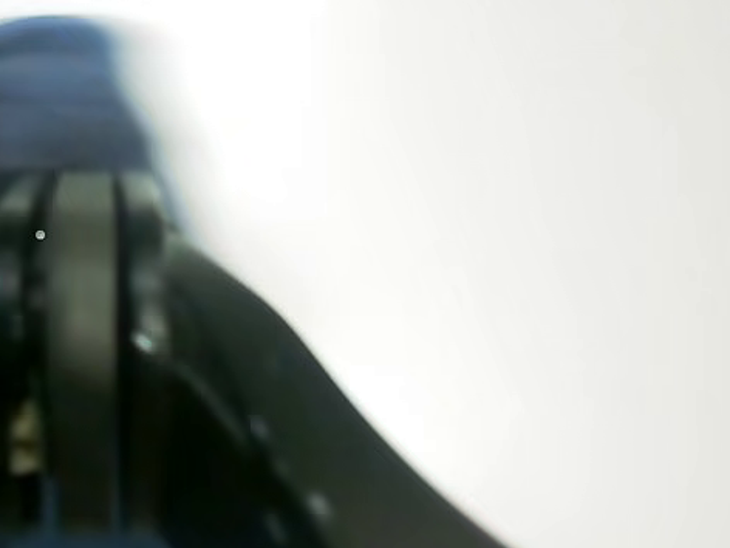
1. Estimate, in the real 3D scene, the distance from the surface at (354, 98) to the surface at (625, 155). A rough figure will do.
Just about 3 inches.
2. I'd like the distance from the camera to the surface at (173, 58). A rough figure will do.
Estimated at 8 inches.
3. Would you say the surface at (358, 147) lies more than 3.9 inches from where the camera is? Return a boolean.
true
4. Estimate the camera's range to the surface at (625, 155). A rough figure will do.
About 9 inches.
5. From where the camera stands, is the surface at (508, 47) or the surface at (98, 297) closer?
Going with the surface at (98, 297).
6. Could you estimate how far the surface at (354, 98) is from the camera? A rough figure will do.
8 inches, roughly.
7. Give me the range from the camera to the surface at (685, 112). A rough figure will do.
Around 9 inches.
